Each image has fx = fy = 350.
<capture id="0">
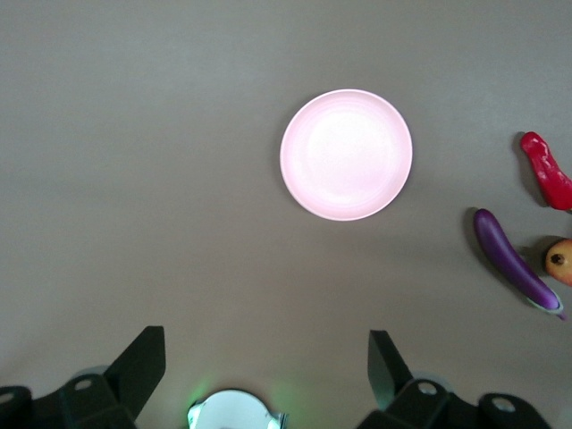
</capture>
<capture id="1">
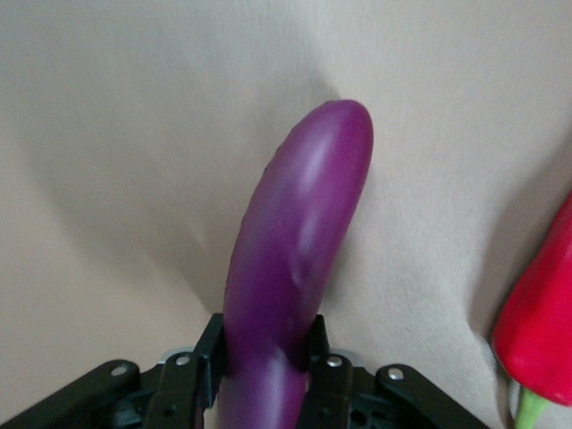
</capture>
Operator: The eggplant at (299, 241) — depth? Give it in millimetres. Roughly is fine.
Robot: Approximately 121 millimetres.
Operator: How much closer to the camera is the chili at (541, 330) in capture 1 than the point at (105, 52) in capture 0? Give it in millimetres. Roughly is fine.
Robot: 391 millimetres.
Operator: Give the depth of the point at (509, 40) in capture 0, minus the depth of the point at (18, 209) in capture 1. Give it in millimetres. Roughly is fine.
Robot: 314 millimetres.
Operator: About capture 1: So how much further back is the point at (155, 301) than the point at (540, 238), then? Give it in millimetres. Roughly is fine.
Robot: Approximately 24 millimetres.
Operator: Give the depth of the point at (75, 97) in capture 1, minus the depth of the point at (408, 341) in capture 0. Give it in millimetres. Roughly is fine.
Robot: -471 millimetres.
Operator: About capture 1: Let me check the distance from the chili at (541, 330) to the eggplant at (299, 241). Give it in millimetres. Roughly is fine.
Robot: Approximately 108 millimetres.
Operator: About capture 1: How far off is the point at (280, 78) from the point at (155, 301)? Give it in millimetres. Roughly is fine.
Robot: Approximately 127 millimetres.
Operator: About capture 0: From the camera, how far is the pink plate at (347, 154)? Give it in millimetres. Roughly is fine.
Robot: Approximately 545 millimetres.
